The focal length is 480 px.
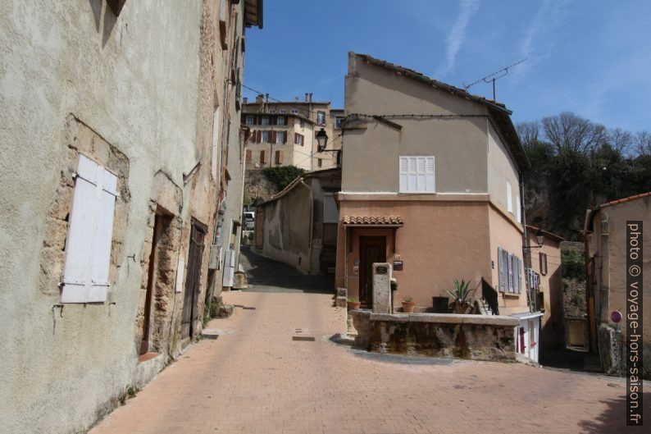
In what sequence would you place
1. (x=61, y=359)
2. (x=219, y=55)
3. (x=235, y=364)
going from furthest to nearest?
1. (x=219, y=55)
2. (x=235, y=364)
3. (x=61, y=359)

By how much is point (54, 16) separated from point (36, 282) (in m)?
1.87

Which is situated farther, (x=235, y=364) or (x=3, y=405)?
(x=235, y=364)

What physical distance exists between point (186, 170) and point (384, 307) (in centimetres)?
518

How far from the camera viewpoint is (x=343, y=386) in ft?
21.7

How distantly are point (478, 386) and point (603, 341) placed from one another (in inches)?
353

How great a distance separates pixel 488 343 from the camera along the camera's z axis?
28.9 feet

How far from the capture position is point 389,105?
16266 millimetres

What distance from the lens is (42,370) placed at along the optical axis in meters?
3.50

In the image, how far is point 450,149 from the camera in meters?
16.0

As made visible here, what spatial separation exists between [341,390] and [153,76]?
4.59 m

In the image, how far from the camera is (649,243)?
13.7 meters

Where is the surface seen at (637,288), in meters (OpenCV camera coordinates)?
(8.95, 2.05, 13.77)

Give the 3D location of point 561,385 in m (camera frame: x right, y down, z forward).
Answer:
(3.60, 2.57, 7.32)

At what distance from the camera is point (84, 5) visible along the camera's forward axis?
3.80 meters

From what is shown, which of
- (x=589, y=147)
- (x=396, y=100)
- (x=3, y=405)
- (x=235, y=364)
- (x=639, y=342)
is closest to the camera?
(x=3, y=405)

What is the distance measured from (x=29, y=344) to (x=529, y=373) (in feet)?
24.1

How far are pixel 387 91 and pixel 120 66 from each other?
1281 centimetres

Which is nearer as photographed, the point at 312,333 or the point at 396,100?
the point at 312,333

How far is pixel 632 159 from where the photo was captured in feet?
133

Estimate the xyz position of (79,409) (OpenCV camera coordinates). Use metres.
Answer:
(-2.12, 1.66, 4.14)

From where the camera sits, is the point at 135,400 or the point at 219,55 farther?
the point at 219,55

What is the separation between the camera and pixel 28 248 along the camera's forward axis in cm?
324
